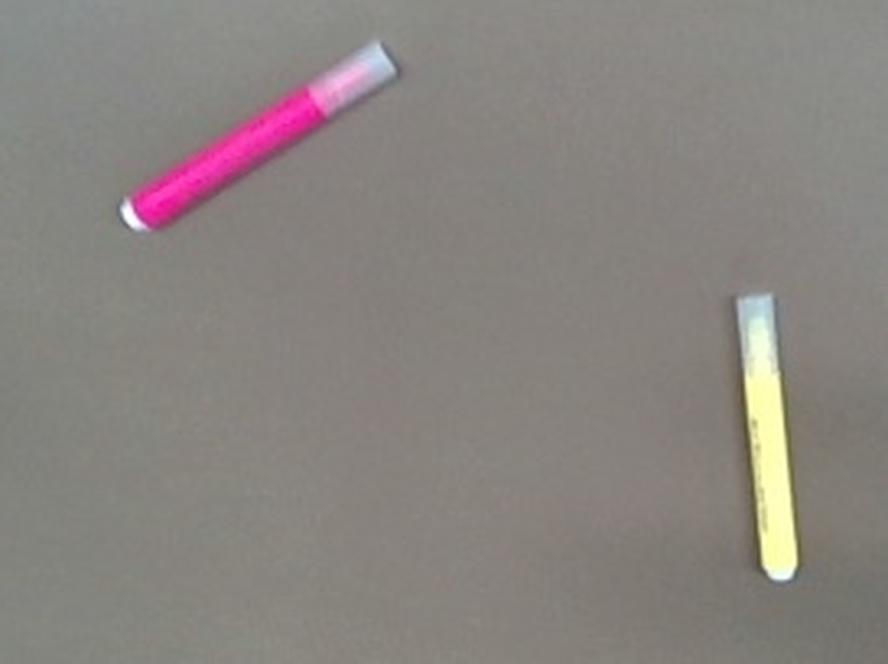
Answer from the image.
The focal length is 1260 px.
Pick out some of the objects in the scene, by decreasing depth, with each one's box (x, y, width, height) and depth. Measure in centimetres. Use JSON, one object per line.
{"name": "yellow marker", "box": [735, 293, 65, 290], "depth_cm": 56.6}
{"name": "pink marker", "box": [120, 42, 277, 189], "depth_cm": 54.0}

